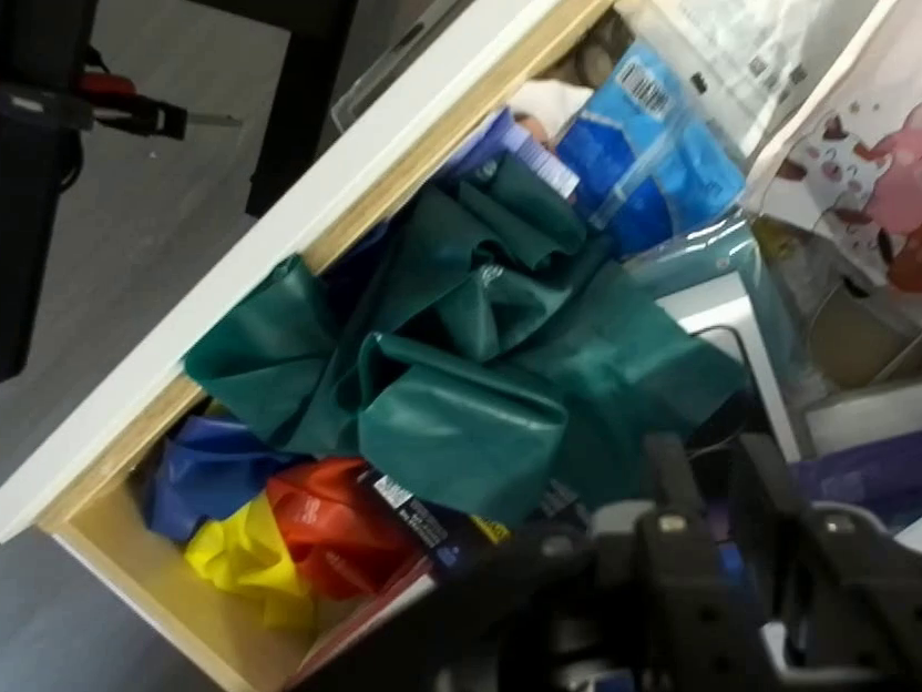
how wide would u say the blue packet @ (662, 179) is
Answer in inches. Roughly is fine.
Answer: Looks like 3 in.
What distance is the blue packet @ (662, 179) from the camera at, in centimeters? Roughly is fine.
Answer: The camera is 46 cm from the blue packet @ (662, 179).
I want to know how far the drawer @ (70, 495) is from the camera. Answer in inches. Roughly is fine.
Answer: 19 in or so.
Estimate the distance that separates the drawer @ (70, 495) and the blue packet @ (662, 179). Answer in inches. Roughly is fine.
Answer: Straight line: 16 in.
